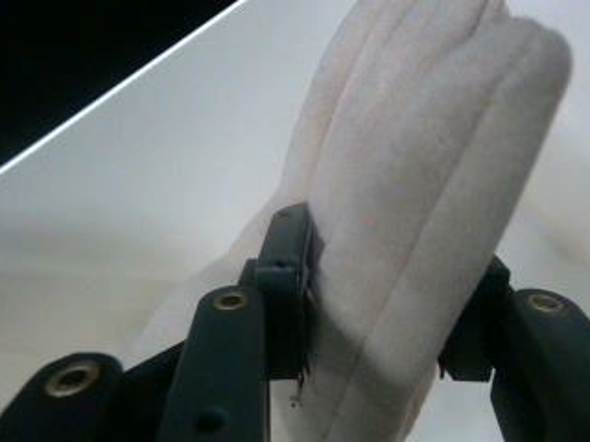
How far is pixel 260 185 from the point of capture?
234mm

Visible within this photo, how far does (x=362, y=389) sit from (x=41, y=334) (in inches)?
8.00

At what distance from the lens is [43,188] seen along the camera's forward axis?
0.168 metres

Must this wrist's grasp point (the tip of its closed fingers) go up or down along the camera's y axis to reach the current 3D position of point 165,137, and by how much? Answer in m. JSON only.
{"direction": "up", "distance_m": 0.043}

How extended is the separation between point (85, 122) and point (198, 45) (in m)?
0.052

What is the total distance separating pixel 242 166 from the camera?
0.216 metres

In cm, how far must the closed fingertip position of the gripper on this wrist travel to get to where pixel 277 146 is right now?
12.1

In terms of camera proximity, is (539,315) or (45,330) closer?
(539,315)

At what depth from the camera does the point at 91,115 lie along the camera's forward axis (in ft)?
0.518

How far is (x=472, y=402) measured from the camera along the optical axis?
0.190m

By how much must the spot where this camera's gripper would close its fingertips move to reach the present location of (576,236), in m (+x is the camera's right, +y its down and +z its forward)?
(0.128, 0.002, 0.084)

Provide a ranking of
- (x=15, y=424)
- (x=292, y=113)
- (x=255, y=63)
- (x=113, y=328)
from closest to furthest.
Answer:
1. (x=15, y=424)
2. (x=255, y=63)
3. (x=292, y=113)
4. (x=113, y=328)

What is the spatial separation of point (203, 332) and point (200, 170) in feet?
0.486

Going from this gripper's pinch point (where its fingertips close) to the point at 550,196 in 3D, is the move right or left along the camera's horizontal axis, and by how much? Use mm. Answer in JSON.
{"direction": "right", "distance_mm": 119}

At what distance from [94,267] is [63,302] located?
25 millimetres

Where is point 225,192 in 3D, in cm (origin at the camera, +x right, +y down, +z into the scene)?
(-3.7, -1.6, 22.3)

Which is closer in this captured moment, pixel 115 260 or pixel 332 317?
pixel 332 317

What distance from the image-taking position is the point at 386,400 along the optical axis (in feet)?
0.247

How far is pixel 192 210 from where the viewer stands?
219mm

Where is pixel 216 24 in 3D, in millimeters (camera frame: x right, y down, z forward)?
(-30, -76, 157)

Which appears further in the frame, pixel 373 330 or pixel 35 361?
pixel 35 361

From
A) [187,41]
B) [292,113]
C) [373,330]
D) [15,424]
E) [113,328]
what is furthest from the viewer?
[113,328]

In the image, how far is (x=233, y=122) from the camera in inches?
7.59

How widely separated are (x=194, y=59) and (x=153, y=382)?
0.133m

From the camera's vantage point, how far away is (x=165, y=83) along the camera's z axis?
16.3 cm

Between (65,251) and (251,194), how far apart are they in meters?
0.096

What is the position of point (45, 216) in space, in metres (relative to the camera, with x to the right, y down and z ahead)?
(-0.105, -0.002, 0.176)
